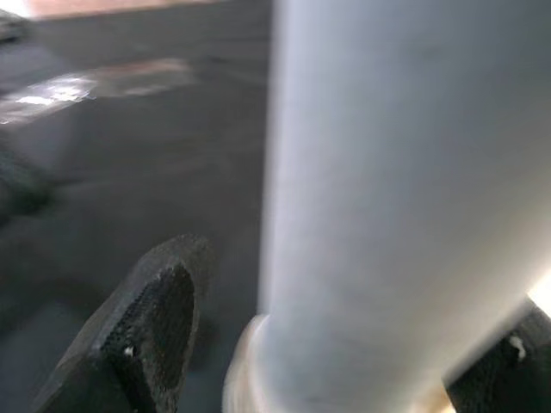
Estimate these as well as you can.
is the camera less than 0.02 metres away from the surface at (393,113)
Answer yes or no.
Answer: No
From this vantage point, how far off is the surface at (496,371)?
Answer: 0.065 metres
Based on this photo, what's the distance between the surface at (496,371) and the surface at (467,366)?
Answer: 0.005 metres
What distance separates the surface at (153,320) from the camera?
Answer: 0.066 metres
How far is the surface at (153,320) away from the surface at (447,33)?
Answer: 0.072 metres
From the camera, how far is the surface at (380,388)?
Answer: 0.070 metres
Distance, the surface at (380,388) to the surface at (523,357)?
Answer: 0.026 metres
